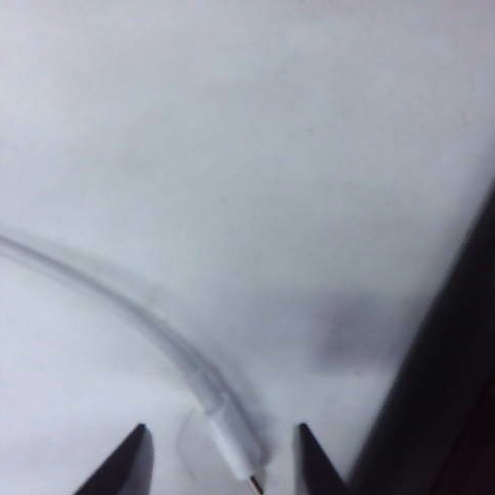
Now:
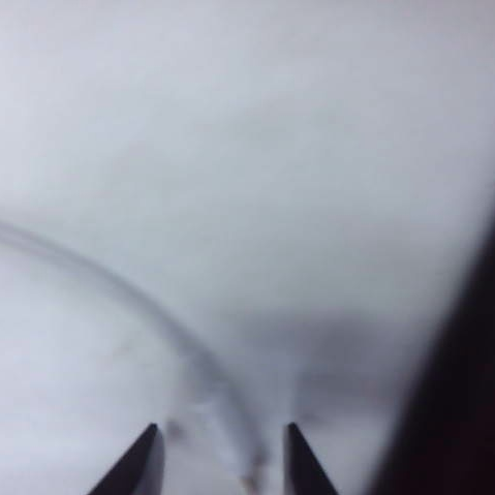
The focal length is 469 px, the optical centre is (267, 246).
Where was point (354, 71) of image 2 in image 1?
[373, 30]
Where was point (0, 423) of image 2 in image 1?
[40, 372]
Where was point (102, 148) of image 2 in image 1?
[129, 110]
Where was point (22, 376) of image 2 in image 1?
[60, 329]
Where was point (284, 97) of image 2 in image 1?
[304, 57]
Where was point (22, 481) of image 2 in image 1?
[62, 426]
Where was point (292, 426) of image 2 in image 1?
on the gripper
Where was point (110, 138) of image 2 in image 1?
[136, 100]
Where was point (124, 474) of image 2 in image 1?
on the gripper
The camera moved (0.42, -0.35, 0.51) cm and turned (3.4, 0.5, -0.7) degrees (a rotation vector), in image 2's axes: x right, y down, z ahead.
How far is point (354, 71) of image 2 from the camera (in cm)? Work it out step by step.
In image 1: (373, 30)
Lens distortion: small
Corrected for the turn = (373, 30) rotated by (-3.4, -0.5, 0.7) degrees = (369, 64)
Shift in x = 369 - 354 = 15 px
Pixels from centre = 369 - 267 = 102 px
Depth = (focal length * move right - pixels from centre * move ahead) / shift = (469 * 0.42 - 102 * 0.51) / 15 = (196.98 - 52.02) / 15 = 144.96 / 15 = 9.7 cm
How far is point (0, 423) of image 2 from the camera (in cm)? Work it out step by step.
In image 1: (40, 372)
Lens distortion: small
Corrected for the turn = (40, 372) rotated by (-3.4, -0.5, 0.7) degrees = (29, 400)
Shift in x = 29 - 0 = 29 px
Pixels from centre = 29 - 267 = -238 px
Depth = (focal length * move right - pixels from centre * move ahead) / shift = (469 * 0.42 - (-238) * 0.51) / 29 = (196.98 - (-121.38)) / 29 = 318.36 / 29 = 11.0 cm
